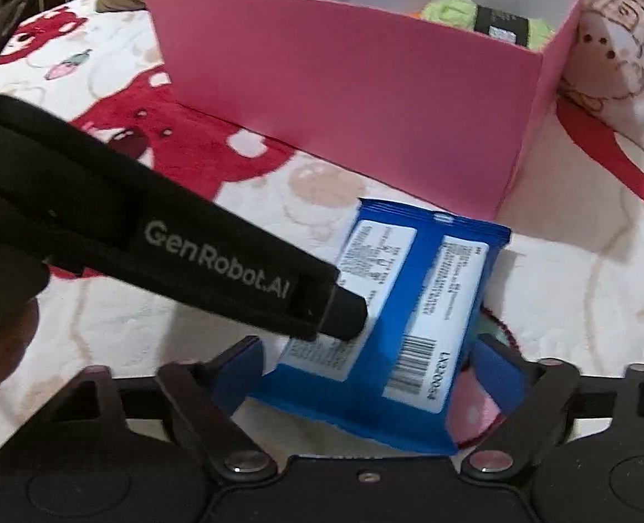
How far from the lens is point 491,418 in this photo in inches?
5.82

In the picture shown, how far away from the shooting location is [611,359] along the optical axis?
0.507 ft

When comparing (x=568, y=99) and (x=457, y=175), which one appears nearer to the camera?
(x=457, y=175)

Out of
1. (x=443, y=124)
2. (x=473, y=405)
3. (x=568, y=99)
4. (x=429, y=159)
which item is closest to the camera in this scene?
(x=473, y=405)

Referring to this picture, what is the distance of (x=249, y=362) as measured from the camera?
0.122 metres

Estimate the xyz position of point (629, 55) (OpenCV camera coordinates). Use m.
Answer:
(0.233, -0.160, 0.223)

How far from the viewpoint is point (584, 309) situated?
172mm

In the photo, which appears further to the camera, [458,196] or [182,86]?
[182,86]

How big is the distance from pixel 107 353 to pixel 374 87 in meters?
0.187

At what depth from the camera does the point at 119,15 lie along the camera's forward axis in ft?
1.767

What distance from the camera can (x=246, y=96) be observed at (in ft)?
0.854

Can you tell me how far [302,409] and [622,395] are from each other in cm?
10.7

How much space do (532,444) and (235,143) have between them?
26.7cm

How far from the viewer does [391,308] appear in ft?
0.543

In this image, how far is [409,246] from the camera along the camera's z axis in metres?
0.191

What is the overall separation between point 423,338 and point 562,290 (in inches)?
3.43

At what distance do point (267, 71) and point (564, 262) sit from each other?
204mm

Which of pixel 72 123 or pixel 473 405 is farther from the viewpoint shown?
pixel 72 123

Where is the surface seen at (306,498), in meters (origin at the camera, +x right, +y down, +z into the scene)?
(-0.003, 0.034, 0.052)

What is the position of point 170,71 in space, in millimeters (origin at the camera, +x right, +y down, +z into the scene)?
(-127, -152, 295)

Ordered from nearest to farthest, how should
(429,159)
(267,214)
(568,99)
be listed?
(429,159), (267,214), (568,99)

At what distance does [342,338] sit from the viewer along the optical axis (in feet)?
0.498
